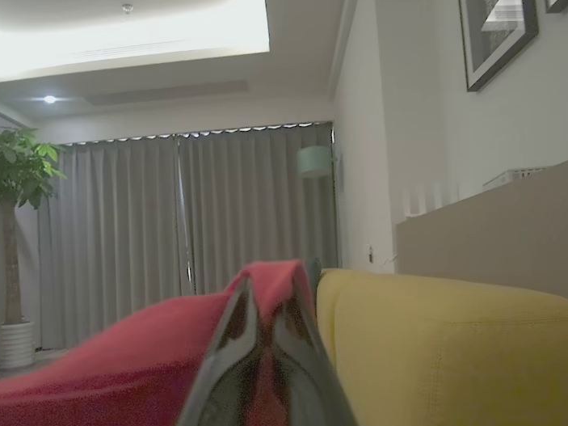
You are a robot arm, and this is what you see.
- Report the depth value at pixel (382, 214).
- 206 cm.
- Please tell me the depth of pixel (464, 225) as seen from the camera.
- 112 cm.
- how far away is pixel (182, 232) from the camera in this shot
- 390 cm.
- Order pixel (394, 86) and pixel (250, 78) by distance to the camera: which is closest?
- Pixel (394, 86).
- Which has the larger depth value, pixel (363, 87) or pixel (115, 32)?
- Pixel (115, 32).
